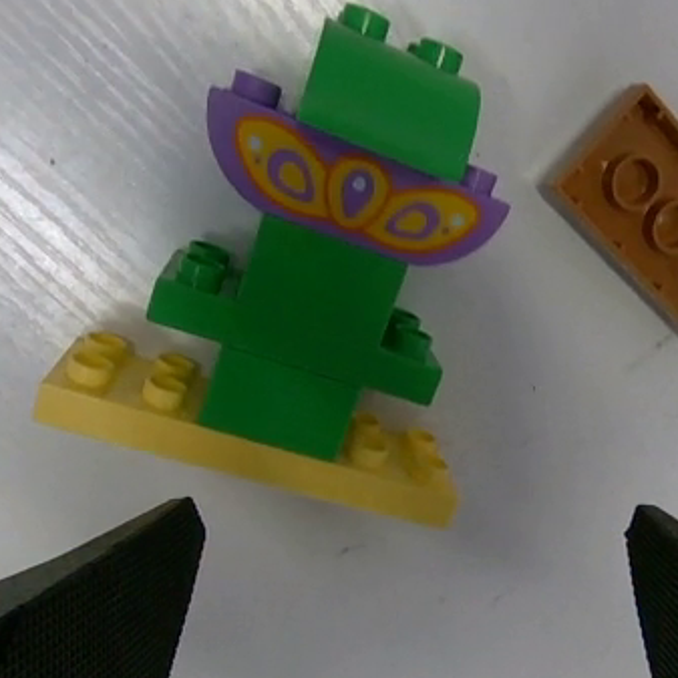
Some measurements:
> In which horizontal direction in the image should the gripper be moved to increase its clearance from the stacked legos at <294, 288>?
Right
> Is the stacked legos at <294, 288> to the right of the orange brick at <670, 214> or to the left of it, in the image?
Left
